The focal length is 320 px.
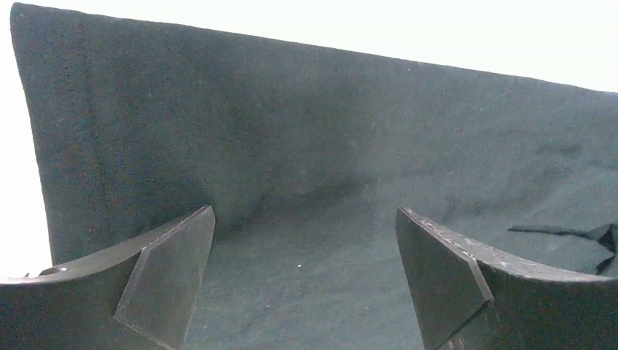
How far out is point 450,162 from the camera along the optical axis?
0.656ft

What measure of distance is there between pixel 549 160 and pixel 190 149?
0.846ft

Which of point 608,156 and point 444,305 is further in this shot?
point 608,156

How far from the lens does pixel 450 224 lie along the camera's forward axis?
0.715 ft

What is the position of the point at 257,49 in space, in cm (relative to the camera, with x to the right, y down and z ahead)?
(-2.2, -5.3, 13.2)

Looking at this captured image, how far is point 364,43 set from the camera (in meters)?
0.151

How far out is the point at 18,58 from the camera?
102 millimetres

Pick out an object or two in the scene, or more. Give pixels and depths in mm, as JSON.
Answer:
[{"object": "flat black cloth", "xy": [306, 146], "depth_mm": 155}]

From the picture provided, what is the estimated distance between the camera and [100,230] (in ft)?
0.416

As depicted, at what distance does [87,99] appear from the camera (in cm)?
11.2

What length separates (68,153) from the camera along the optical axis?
115mm

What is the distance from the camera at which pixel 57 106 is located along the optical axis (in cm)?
10.9

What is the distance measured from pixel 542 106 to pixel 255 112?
0.642ft

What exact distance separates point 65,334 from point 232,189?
0.294 feet

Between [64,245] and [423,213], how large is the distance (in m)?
0.190

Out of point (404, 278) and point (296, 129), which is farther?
point (404, 278)

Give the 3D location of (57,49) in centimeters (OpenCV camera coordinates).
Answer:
(-8.5, -4.3, 10.5)
